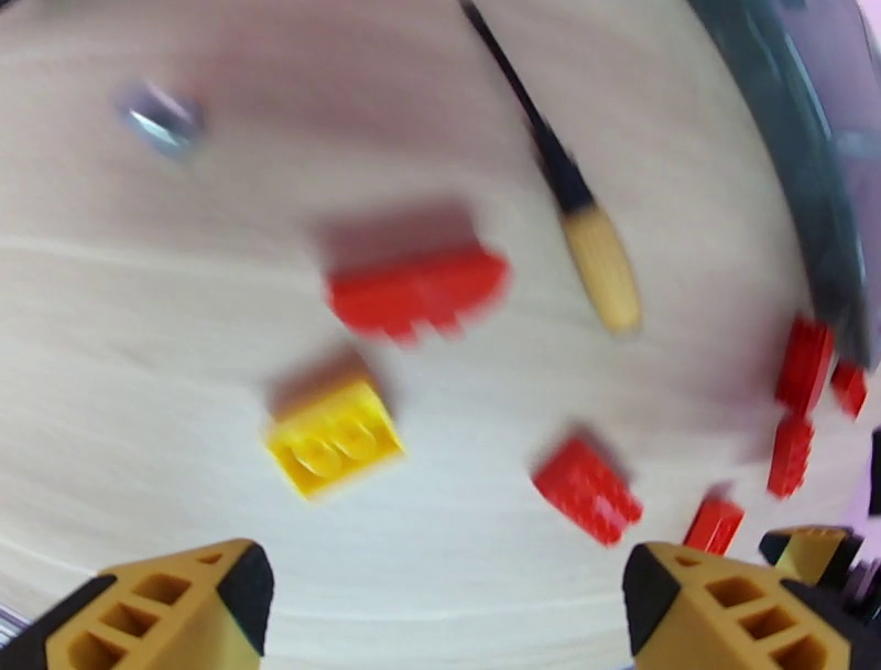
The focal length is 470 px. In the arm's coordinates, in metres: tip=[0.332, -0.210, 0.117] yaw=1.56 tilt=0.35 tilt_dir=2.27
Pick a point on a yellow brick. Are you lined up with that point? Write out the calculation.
Yellow brick: at (333, 438)
Spot straight below the gripper: (386, 416)
Error right in the picture: about -0.021 m
Error up in the picture: about -0.008 m
Picture right, in the arm's axes = (cos(yaw), sin(yaw)) = (cos(1.56), sin(1.56)) = (0.011, 1.000)
Picture up, in the arm's axes = (-sin(yaw), cos(yaw)) = (-1.000, 0.011)
Move = error right * picture right + error up * picture up = -0.021 * (0.011, 1.000) + (-0.008) * (-1.000, 0.011) = (0.008, -0.021) m
Goal = tip + move = (0.332, -0.210) + (0.008, -0.021) = (0.340, -0.231) m
Distance to move = sqrt(0.008^2 + (-0.021)^2) = 0.022 m
Lined up (within 0.02 m)? 0.022 >= 0.02, so no
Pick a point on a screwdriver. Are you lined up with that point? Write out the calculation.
Screwdriver: at (600, 265)
Spot straight below the gripper: (386, 416)
Error right in the picture: about 0.088 m
Error up in the picture: about 0.056 m
Picture right, in the arm's axes = (cos(yaw), sin(yaw)) = (cos(1.56), sin(1.56)) = (0.011, 1.000)
Picture up, in the arm's axes = (-sin(yaw), cos(yaw)) = (-1.000, 0.011)
Move = error right * picture right + error up * picture up = 0.088 * (0.011, 1.000) + 0.056 * (-1.000, 0.011) = (-0.055, 0.089) m
Goal = tip + move = (0.332, -0.210) + (-0.055, 0.089) = (0.277, -0.121) m
Distance to move = sqrt((-0.055)^2 + 0.089^2) = 0.105 m
Lined up (within 0.02 m)? 0.105 >= 0.02, so no
